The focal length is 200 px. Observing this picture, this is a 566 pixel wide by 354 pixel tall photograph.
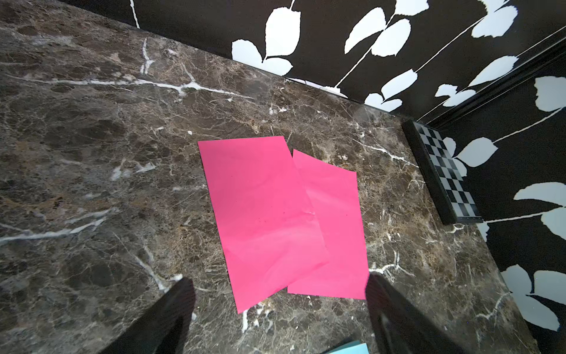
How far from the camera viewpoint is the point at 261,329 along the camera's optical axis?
0.224m

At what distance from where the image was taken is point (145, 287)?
195 mm

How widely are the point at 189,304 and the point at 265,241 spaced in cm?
18.1

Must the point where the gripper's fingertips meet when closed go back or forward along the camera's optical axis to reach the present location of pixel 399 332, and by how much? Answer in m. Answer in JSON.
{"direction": "back", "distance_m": 0.023}

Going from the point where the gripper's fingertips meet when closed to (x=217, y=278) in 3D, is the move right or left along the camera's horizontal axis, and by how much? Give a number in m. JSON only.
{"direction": "left", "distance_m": 0.069}

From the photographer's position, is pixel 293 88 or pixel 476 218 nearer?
pixel 293 88

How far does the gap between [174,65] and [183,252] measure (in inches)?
10.57

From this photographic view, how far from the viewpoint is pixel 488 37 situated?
18.04 inches

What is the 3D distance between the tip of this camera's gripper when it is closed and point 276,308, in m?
0.179

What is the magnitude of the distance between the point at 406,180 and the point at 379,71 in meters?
0.262

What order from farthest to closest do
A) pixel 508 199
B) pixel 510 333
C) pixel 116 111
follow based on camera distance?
pixel 508 199 > pixel 510 333 > pixel 116 111

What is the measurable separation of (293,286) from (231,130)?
0.231 metres

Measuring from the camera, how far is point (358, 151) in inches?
17.66

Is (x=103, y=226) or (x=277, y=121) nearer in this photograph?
(x=103, y=226)

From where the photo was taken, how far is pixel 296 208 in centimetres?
31.1

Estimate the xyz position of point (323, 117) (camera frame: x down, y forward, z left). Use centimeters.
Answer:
(-11.4, 44.3, -10.2)

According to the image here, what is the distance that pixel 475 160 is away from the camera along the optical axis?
0.639m

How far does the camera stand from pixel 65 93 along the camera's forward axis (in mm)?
233

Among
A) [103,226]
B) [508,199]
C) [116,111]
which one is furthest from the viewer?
[508,199]

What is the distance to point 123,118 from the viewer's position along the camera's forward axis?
0.251 meters

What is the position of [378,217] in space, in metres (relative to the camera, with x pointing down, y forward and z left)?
(0.084, 0.389, -0.197)

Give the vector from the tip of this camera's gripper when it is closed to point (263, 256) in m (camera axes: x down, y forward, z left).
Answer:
(0.053, 0.164, 0.019)

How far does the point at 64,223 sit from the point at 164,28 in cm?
32.7

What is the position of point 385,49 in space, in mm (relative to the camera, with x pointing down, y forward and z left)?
(-259, 448, -244)

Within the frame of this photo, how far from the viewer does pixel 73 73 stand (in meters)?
0.246

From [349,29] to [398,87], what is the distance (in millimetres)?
255
